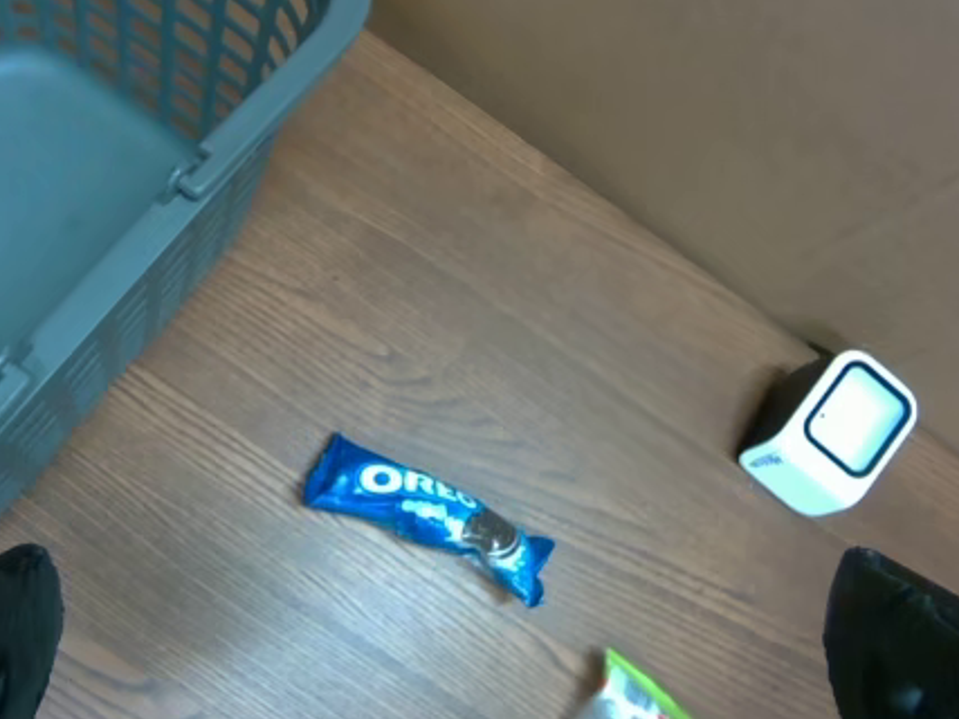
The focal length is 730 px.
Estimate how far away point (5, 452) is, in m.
0.336
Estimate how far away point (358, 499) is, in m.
0.514
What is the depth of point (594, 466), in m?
0.610
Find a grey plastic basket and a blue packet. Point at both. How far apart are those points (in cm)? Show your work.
Grey plastic basket: at (10, 90), depth ≈ 54.8 cm
Blue packet: at (364, 486), depth ≈ 51.6 cm
Offset across the image ≈ 39.9 cm
Depth offset = 54.8 - 51.6 = 3.2 cm
Straight-line distance = √(offset across the image² + depth offset²) = √(39.9² + 3.2²) = 40.0 cm
